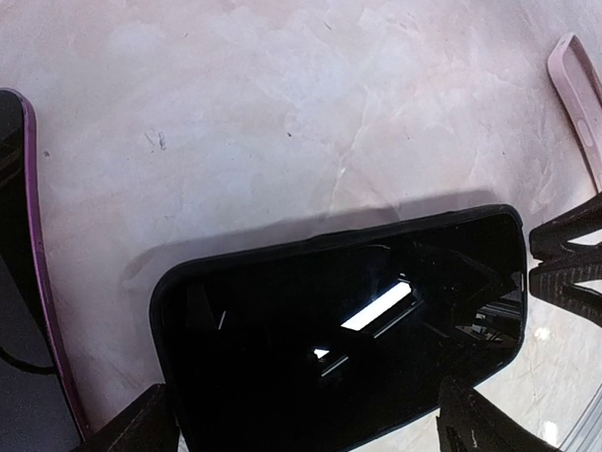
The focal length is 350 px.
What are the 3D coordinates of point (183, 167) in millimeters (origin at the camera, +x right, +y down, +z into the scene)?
(-35, -18, 99)

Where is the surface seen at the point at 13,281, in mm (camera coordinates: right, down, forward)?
(-79, 15, 73)

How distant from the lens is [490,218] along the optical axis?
12.8 centimetres

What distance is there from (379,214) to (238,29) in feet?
0.268

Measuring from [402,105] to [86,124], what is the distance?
0.366 feet

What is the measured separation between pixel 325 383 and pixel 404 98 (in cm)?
10.8

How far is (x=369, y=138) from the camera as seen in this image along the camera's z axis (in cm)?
12.1

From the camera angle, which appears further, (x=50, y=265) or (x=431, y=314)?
(x=431, y=314)

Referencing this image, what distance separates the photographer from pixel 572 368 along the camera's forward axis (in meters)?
0.185

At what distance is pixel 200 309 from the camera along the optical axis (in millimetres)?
91

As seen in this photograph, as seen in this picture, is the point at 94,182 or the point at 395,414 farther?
the point at 395,414

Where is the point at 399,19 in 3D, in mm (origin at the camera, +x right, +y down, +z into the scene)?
(42, -88, 128)

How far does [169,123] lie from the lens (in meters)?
0.098

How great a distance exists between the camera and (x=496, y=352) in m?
0.131

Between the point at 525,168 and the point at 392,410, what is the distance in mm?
136

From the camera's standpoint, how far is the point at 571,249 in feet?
0.400

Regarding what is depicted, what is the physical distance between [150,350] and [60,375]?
3.0 centimetres

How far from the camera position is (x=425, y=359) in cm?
11.7

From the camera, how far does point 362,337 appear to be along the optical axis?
10.8cm

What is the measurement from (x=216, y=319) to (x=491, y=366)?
119 mm

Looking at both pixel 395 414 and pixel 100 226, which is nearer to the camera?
pixel 100 226
